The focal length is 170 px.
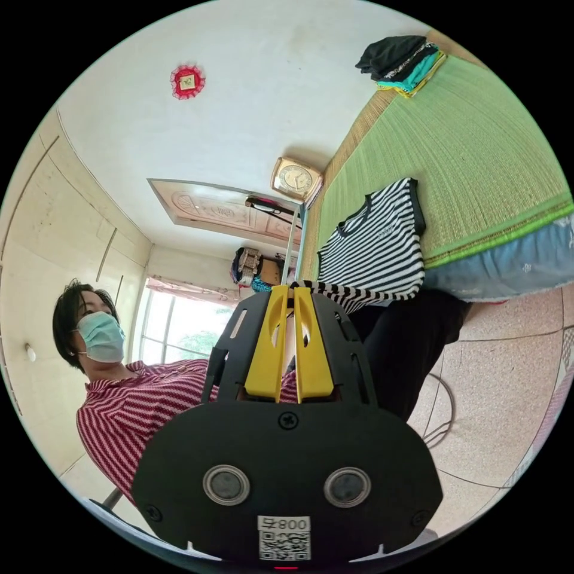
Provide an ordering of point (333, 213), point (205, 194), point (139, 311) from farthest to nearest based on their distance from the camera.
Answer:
point (139, 311)
point (205, 194)
point (333, 213)

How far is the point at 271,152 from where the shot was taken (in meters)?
1.018

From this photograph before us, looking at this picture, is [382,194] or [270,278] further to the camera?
[270,278]

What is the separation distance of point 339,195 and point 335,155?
46.4cm

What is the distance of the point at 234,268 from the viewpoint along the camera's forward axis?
102.86 inches

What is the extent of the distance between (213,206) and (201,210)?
258 mm

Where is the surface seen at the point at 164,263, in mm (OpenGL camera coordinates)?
(-2744, 614, -3081)

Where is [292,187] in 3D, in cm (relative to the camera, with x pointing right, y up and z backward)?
(3.7, 91.7, -130.3)

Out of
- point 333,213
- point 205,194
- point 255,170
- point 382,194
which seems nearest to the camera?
point 382,194

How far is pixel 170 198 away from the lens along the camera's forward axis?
1.663 metres

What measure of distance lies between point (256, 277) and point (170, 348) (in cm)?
265.5

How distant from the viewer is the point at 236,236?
8.059ft

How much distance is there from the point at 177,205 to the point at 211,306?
2.182 meters

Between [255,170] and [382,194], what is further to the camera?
[255,170]

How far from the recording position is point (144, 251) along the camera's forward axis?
2.806 m

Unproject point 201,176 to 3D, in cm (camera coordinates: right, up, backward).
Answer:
(-85.9, 114.4, -129.0)

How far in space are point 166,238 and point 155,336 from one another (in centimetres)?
222.3

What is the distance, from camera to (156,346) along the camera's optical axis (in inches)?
120.06

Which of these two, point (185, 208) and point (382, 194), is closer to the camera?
point (382, 194)

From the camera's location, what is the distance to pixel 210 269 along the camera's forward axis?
10.833 feet

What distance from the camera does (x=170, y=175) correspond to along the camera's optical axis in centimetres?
123.8

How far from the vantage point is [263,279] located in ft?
9.395

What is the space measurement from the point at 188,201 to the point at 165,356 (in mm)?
3336
